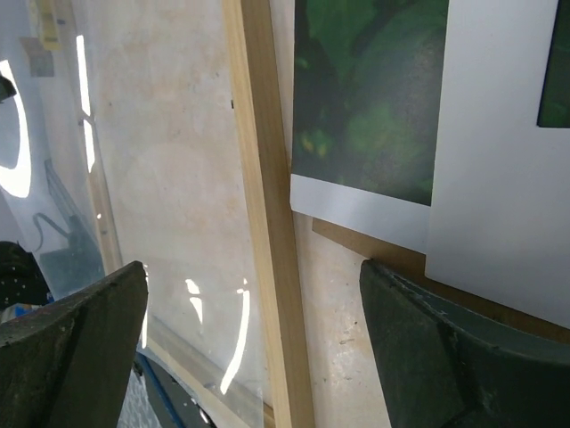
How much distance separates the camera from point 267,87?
165mm

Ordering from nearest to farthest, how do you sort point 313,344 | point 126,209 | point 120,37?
point 313,344
point 120,37
point 126,209

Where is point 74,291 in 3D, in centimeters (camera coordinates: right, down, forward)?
(-29.4, 10.8, 51.9)

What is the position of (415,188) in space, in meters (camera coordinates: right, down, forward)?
(0.042, -0.008, 0.127)

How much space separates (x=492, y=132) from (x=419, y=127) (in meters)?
0.021

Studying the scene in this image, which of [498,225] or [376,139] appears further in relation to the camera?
[376,139]

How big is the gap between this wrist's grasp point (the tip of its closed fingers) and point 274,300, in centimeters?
4.0

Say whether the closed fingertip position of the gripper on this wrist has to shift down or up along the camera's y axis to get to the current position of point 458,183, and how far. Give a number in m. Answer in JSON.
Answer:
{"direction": "up", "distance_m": 0.030}

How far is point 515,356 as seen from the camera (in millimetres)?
64

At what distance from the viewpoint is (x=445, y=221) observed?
0.121 metres

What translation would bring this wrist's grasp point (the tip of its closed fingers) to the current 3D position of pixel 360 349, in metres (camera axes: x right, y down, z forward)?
(0.044, 0.036, 0.016)

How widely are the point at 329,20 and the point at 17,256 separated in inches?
20.00

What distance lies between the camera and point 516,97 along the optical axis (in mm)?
99

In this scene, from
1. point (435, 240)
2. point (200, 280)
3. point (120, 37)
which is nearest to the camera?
point (435, 240)

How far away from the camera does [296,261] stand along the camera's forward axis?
184mm

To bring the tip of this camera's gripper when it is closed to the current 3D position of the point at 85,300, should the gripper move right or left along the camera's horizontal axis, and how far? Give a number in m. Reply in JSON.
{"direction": "left", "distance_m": 0.040}

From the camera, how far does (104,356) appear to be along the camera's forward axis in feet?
0.339

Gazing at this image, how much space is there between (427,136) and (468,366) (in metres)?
0.069

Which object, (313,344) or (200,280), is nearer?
(313,344)

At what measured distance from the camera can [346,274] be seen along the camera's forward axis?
6.35 inches

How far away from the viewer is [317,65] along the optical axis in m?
0.148

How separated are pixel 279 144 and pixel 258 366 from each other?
0.141 meters

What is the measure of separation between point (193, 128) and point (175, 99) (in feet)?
0.098

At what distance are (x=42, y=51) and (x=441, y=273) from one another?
0.574 meters

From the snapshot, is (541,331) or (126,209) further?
(126,209)

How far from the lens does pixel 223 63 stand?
198 mm

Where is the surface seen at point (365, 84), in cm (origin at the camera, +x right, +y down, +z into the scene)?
(2.7, -4.4, 13.3)
